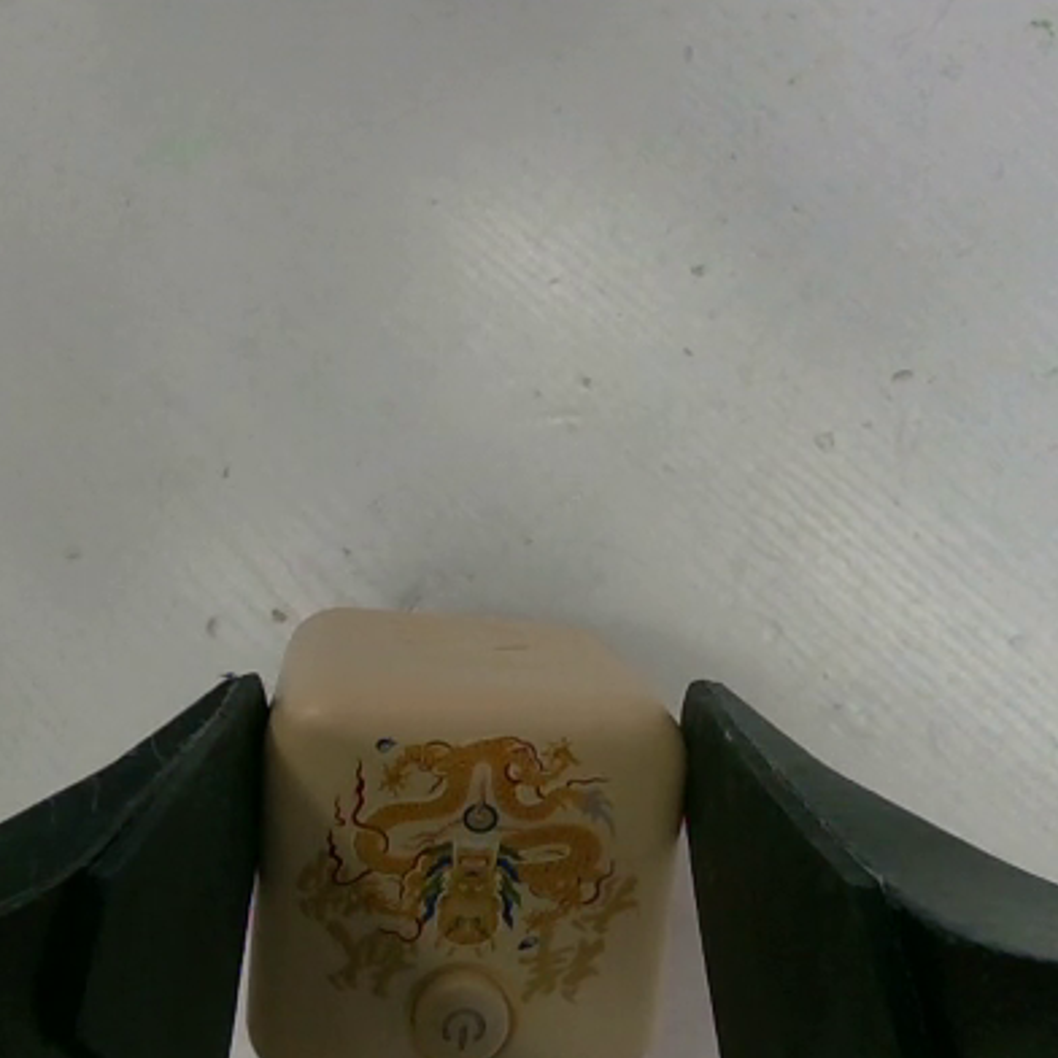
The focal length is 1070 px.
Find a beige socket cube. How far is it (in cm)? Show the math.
Location: (465, 848)
Edges: (266, 840), (669, 873)
Span in the image = sqrt((669 - 266)^2 + (873 - 840)^2) = 404 px
Real span: about 5.3 cm
Depth = focal length * real span / span in the image = 1070 * 5.3 / 404 = 14.0 cm
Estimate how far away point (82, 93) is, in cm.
23.6
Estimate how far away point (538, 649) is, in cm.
15.4
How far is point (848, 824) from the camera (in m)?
0.092
